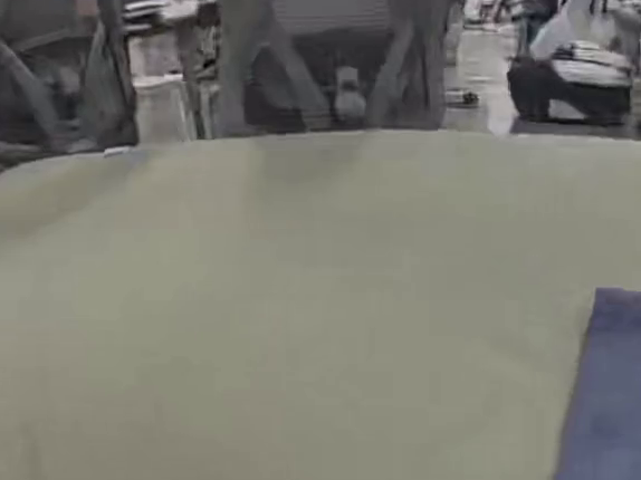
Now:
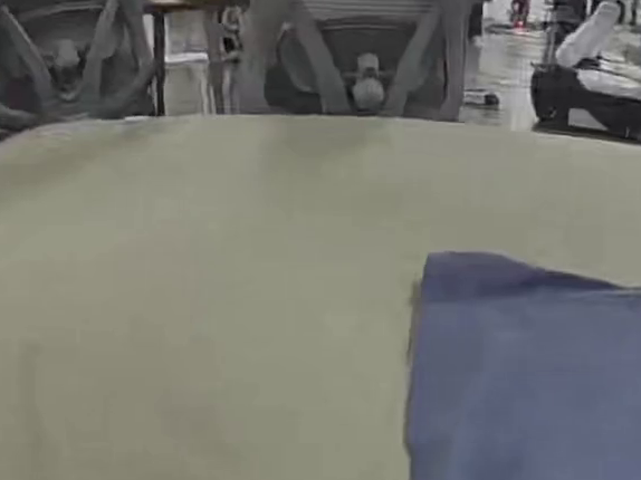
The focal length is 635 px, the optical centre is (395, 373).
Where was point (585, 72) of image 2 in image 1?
[561, 62]
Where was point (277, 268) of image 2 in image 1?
[277, 303]
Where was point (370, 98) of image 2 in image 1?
[352, 111]
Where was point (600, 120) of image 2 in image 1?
[580, 109]
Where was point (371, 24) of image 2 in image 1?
[347, 35]
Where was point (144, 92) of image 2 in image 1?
[128, 118]
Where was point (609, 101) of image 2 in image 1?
[587, 90]
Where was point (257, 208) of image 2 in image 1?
[249, 238]
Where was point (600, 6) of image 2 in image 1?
out of view
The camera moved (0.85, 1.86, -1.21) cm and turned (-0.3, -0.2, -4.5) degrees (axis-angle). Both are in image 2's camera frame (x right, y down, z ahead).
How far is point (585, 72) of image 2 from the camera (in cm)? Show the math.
In image 1: (561, 62)
Lens distortion: too large to triangulate
Estimated depth ≈ 329.6 cm
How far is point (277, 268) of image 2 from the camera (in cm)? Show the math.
In image 1: (277, 303)
Lens distortion: small
Corrected for the turn = (277, 303) rotated by (0.3, 0.2, 4.5) degrees = (285, 291)
Parallax in y = 291 - 268 = 23 px
Pixels from centre = 291 - 373 = -82 px
Depth = (focal length · move down - pixels from centre · move ahead) / parallax = (635 · 1.86 - (-82) · (-1.21)) / 23 = (1181.1 - 99.22) / 23 = 1081.88 / 23 = 47.0 cm
